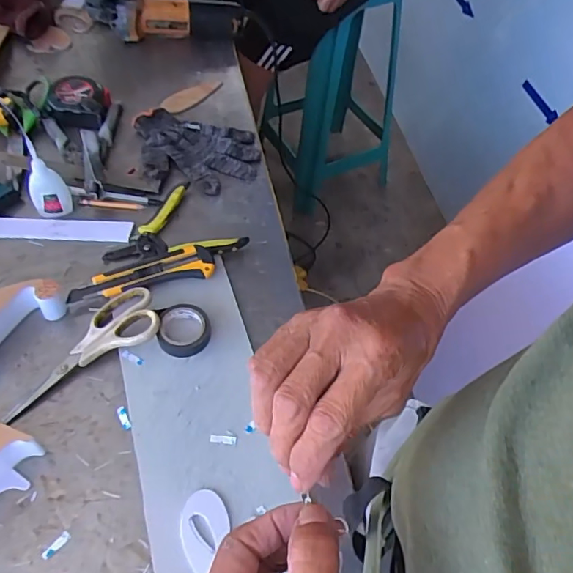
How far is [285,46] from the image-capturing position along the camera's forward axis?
120.3 centimetres

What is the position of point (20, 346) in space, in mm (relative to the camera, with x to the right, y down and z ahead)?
(-288, 65, 553)

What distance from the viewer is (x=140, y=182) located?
27.47 inches

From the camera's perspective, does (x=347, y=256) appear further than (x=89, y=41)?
Yes

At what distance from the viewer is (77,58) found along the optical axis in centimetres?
87.3

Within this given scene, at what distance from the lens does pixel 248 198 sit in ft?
2.311

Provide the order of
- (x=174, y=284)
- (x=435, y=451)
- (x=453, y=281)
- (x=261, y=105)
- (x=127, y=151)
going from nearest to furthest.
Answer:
1. (x=435, y=451)
2. (x=453, y=281)
3. (x=174, y=284)
4. (x=127, y=151)
5. (x=261, y=105)

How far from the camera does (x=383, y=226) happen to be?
5.648ft

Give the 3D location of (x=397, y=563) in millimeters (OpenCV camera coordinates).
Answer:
(65, 162, 299)

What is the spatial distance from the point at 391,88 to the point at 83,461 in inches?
63.41

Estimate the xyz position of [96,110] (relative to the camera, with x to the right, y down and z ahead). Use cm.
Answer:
(-27.8, -25.8, 74.8)

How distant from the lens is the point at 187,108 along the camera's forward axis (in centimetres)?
81.2

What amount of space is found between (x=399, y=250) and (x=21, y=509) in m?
1.315

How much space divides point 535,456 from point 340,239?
144.9 centimetres

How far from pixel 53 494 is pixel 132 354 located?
15.1 centimetres

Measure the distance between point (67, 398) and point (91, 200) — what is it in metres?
0.276

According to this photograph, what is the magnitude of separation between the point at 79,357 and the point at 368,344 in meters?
0.380

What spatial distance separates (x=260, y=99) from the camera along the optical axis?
5.598 ft

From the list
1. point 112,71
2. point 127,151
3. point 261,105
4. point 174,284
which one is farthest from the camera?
point 261,105

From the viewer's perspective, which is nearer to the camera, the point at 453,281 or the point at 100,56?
the point at 453,281

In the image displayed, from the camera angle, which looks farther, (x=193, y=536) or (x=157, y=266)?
(x=157, y=266)

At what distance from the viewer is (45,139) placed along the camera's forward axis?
0.747 m

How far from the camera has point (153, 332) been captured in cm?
53.8
